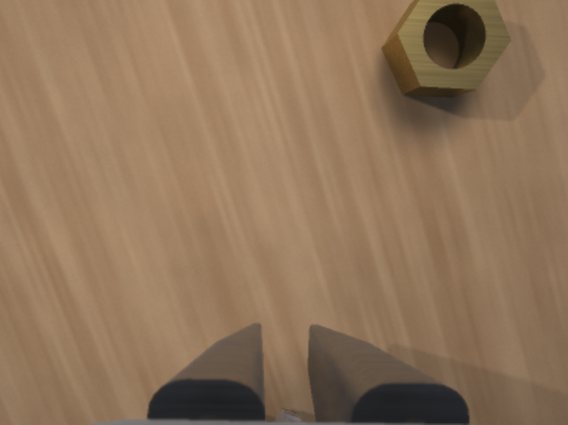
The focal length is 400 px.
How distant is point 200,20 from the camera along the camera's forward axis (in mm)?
141

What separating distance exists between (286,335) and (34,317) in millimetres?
99

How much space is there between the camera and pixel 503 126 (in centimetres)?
15.5

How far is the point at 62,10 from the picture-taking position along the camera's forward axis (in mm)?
137

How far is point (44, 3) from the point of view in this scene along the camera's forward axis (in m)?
0.137

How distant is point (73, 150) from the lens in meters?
0.144

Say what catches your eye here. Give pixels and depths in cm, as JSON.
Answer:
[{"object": "nut", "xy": [468, 29], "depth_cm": 14.1}]

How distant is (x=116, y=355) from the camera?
15.5 cm

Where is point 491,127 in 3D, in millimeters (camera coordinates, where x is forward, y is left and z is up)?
(154, -77, 32)

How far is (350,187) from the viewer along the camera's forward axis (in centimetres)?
15.3

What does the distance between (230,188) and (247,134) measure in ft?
0.070

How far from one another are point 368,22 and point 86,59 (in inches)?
4.07

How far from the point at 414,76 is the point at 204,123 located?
0.243 feet

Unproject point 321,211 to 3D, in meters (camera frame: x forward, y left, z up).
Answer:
(0.154, -0.014, 0.000)

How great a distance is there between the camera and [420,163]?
15.4cm
